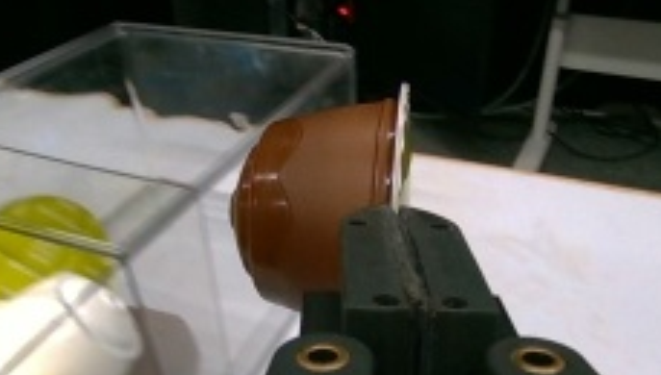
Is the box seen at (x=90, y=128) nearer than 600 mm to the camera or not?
Yes

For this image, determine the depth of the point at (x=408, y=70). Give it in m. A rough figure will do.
1.78 m

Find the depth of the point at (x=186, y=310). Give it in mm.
220 mm

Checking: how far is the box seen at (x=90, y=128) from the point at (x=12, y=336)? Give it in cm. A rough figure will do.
20 cm

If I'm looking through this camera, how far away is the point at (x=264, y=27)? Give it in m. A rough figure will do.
1.56 m

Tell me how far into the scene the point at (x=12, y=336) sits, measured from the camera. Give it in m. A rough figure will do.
0.19 m

